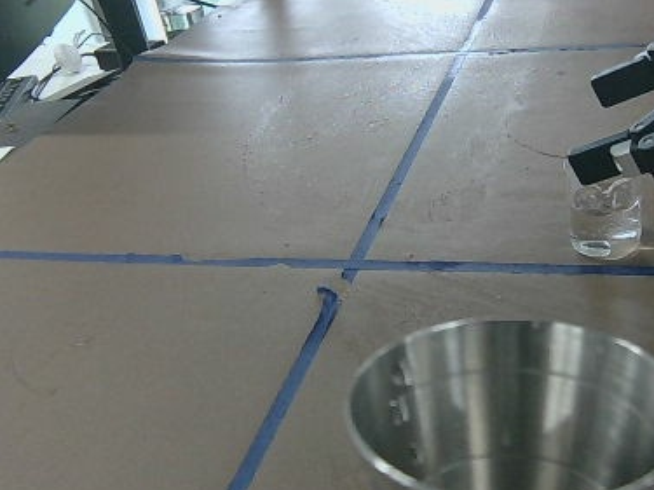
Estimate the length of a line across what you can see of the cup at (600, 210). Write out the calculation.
True size ≈ 4.3 cm
Opposite edges: (571, 210), (640, 210)
Size in the image = 640 − 571 = 69 px
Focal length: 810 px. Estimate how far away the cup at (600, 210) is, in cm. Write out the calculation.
Depth = focal length × true size / size in the image = 810 × 4.3 / 69 = 50.5 cm
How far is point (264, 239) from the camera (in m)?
0.593
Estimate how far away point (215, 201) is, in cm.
65.2
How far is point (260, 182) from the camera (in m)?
0.671
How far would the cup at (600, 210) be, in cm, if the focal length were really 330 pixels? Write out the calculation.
Depth = focal length × true size / size in the image = 330 × 4.3 / 69 = 20.6 cm
